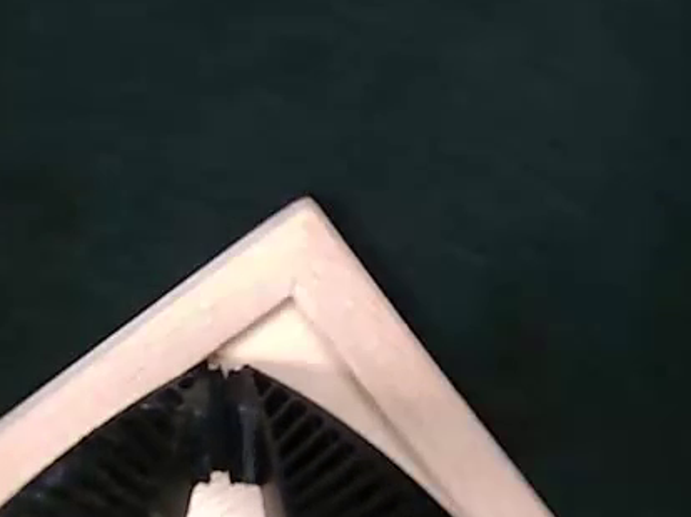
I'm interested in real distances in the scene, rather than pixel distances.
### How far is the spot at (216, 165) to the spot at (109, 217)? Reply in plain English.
Straight-line distance, the spot at (216, 165) to the spot at (109, 217): 1.9 cm.

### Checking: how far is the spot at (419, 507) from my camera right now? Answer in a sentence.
The depth of the spot at (419, 507) is 9.9 cm.

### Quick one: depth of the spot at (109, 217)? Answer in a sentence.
Relative to the camera, the spot at (109, 217) sits at a depth of 11.9 cm.

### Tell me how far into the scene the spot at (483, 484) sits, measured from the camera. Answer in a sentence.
The estimated depth of the spot at (483, 484) from the camera is 13.3 cm.

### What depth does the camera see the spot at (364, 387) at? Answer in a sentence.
The scene depth at the spot at (364, 387) is 12.6 cm.

